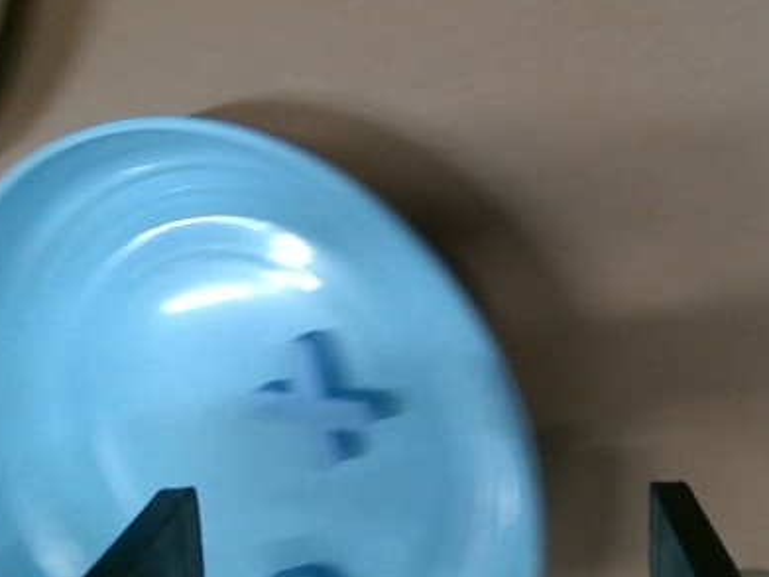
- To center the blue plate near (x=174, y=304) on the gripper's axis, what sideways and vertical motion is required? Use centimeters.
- Go 7.6 cm to the left and 2.8 cm up.
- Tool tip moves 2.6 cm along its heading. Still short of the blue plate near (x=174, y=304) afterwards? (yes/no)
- Yes.
